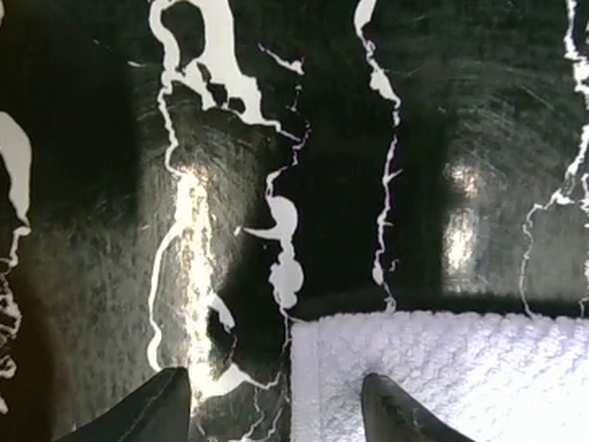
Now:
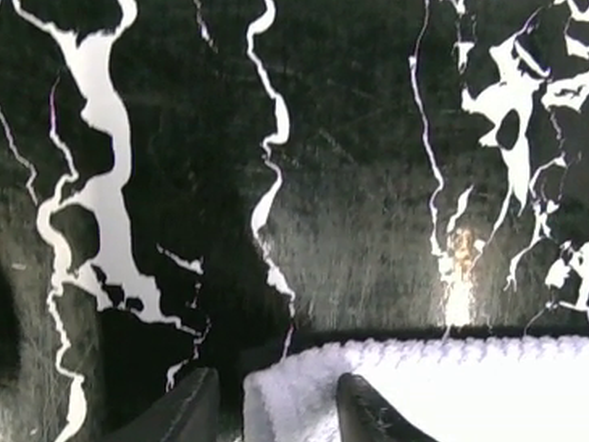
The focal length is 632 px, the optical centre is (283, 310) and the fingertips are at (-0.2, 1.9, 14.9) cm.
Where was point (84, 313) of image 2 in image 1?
[191, 114]
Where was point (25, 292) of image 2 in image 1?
[139, 90]
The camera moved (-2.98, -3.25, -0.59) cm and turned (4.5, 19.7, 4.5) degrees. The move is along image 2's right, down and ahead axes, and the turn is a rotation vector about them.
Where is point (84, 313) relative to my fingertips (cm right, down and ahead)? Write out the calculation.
In image 1: (191, 114)
Lens distortion: small
With the camera's turn undone = (191, 114) rotated by (-4.5, -19.7, -4.5) degrees = (-63, 165)
Disparity in y = 165 - 313 = -148 px
Pixels from centre = 165 - 310 = -145 px
Depth = (focal length * move down - pixels from centre * move ahead) / disparity = (632 * (-3.25) - (-145) * (-0.59)) / (-148) = (-2054 - 85.55) / (-148) = -2139.55 / (-148) = 14.5 cm
Right of the camera = (x - centre x) * depth / focal length = (84 - 283) * 14.5 / 632 = -4.6 cm
Down from the camera = (y - centre y) * depth / focal length = (313 - 310) * 14.5 / 632 = 0.1 cm
From the fingertips = (right, down, depth) - fingertips = (-4.6, 0.1, 14.5) - (-0.2, 1.9, 14.9) = (-4.4, -1.8, -0.4) cm
Would the fingertips close on that exact spot? maybe
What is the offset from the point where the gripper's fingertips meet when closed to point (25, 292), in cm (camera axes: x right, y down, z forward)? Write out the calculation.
In image 1: (139, 90)
Lens distortion: small
With the camera's turn undone = (139, 90) rotated by (-4.5, -19.7, -4.5) degrees = (-131, 137)
Disparity in x = -131 - 25 = -156 px
Pixels from centre = -131 - 283 = -414 px
Depth = (focal length * move right - pixels from centre * move ahead) / disparity = (632 * (-2.98) - (-414) * (-0.59)) / (-156) = (-1883.36 - 244.26) / (-156) = -2127.62 / (-156) = 13.6 cm
Right of the camera = (x - centre x) * depth / focal length = (25 - 283) * 13.6 / 632 = -5.6 cm
Down from the camera = (y - centre y) * depth / focal length = (292 - 310) * 13.6 / 632 = -0.4 cm
From the fingertips = (right, down, depth) - fingertips = (-5.6, -0.4, 13.6) - (-0.2, 1.9, 14.9) = (-5.4, -2.3, -1.3) cm
Would the fingertips close on that exact spot? no
